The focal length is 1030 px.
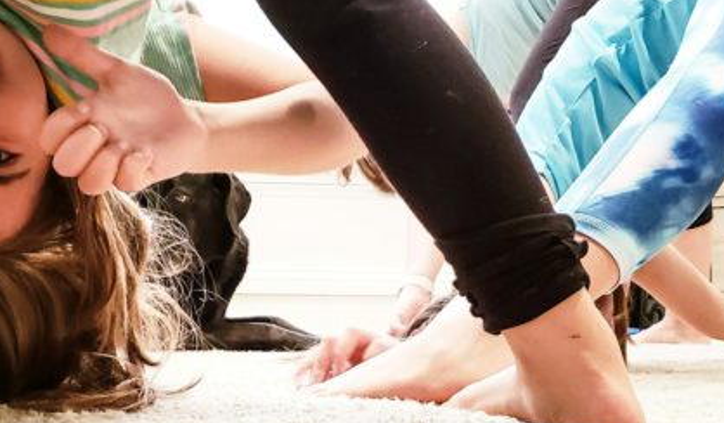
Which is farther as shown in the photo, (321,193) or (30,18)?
(321,193)

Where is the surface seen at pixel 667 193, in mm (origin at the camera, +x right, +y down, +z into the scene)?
(230, -12, 820)

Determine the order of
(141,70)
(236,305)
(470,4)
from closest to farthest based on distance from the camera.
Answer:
(141,70) → (470,4) → (236,305)

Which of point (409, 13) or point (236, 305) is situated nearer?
point (409, 13)

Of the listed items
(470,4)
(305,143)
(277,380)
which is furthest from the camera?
(470,4)

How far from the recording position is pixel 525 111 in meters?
1.11

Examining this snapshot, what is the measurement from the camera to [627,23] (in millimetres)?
1131

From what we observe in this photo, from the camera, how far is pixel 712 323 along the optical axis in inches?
62.4

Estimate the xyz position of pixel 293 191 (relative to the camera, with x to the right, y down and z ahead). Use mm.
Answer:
(-208, -60, 3113)

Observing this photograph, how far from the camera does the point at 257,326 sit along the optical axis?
6.50 ft

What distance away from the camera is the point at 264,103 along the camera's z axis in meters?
0.90

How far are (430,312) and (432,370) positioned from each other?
381 millimetres

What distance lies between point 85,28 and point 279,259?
2.37m

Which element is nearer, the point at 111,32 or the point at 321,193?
the point at 111,32

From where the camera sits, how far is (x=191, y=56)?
3.21 feet

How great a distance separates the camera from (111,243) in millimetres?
912

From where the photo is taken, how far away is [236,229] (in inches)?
78.0

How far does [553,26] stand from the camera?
133 cm

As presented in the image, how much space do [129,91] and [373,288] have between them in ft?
8.01

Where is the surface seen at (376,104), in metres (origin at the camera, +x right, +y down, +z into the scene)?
(0.01, -0.06, 0.62)

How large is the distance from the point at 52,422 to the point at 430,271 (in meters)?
1.10

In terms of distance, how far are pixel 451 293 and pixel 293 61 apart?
0.35m

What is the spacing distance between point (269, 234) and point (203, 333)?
1169 mm
